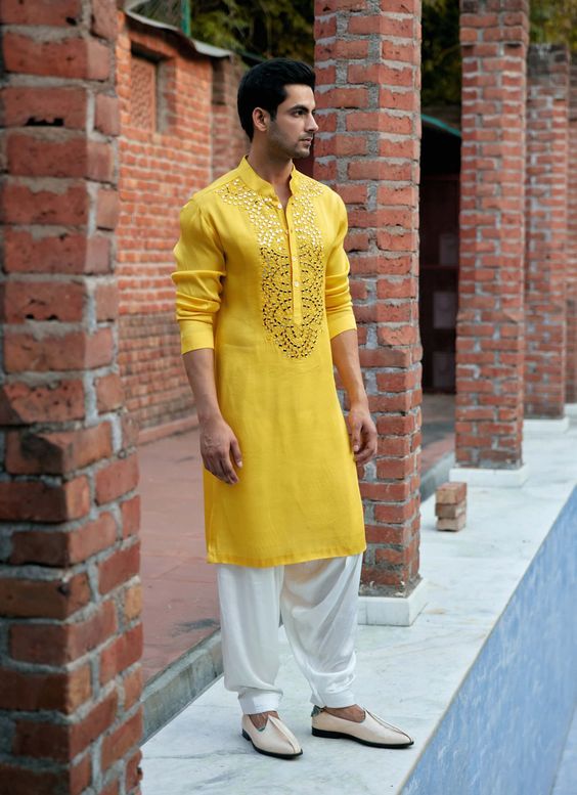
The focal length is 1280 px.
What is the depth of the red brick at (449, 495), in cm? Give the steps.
Opposite edges: (435, 493), (467, 493)
Real size ≈ 15.7 cm
Apparent size = 467 − 435 = 32 px
Distance from the camera = focal length × real size ÷ apparent size = 1280 × 15.7 ÷ 32 = 628.0 cm
